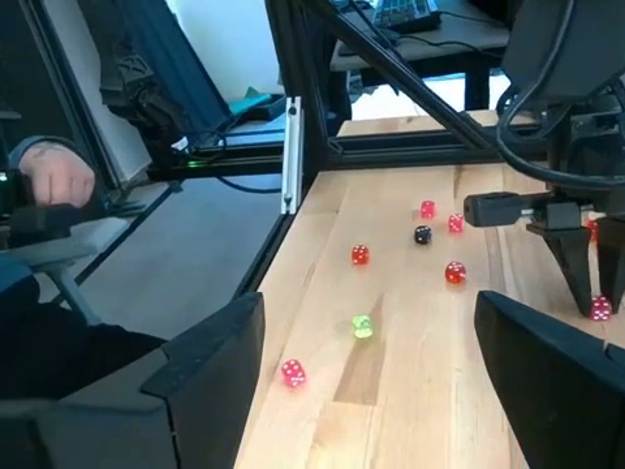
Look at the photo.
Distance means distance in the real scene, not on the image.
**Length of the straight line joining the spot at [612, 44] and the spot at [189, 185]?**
~254.6 centimetres

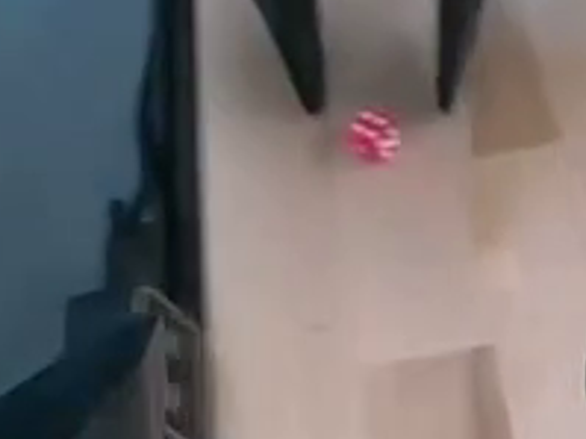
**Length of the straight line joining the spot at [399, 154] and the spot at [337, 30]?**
~7.0 centimetres

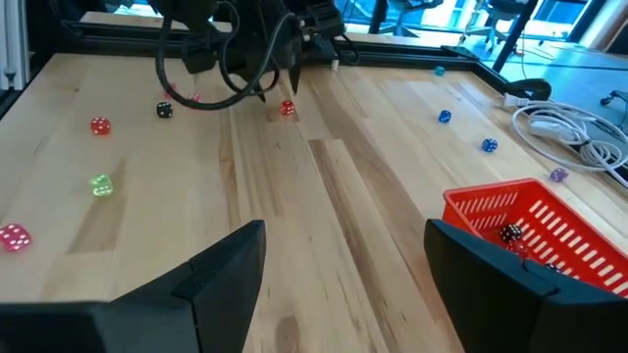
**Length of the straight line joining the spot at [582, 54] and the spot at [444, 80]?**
~463.6 centimetres

